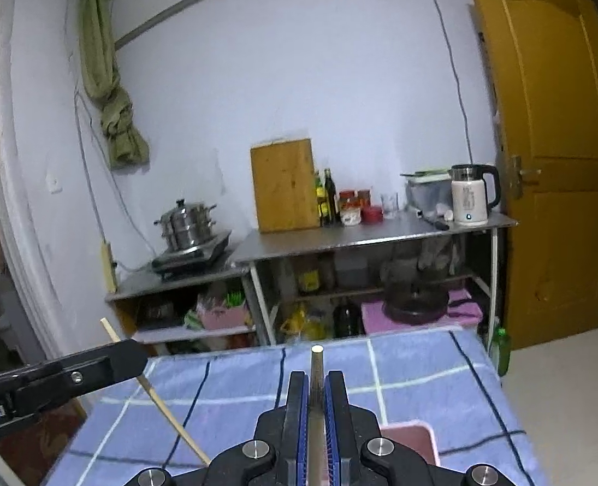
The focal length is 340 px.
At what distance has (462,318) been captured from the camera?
4.233 feet

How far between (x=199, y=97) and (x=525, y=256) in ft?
5.81

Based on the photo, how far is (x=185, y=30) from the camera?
150.9 cm

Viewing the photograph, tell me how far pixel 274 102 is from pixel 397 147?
0.64m

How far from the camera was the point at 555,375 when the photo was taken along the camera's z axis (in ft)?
3.73

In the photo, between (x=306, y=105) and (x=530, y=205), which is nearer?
(x=530, y=205)

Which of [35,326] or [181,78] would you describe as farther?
[181,78]

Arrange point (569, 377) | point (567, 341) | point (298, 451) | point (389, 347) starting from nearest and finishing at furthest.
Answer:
1. point (298, 451)
2. point (389, 347)
3. point (569, 377)
4. point (567, 341)

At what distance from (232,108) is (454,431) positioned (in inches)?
65.46

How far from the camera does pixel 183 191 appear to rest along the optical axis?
173.9 centimetres

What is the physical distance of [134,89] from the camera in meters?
1.60

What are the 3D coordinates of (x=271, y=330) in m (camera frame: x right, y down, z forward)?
(-0.120, 0.378, 1.424)

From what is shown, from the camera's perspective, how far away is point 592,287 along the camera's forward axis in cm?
128.9

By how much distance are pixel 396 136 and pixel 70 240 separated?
5.177 ft

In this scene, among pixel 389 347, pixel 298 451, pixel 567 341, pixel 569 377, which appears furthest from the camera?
pixel 567 341

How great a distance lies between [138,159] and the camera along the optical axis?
5.403 feet

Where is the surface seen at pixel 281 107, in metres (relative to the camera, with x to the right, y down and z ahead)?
(-0.091, -0.686, 1.595)

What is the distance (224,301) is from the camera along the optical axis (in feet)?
4.60

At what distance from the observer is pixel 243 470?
6.3cm

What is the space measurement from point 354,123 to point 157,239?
1223 mm

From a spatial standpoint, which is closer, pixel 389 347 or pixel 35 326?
pixel 389 347

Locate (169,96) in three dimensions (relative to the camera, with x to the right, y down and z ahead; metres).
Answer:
(-0.697, -0.818, 1.610)

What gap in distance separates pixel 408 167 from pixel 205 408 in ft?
4.76
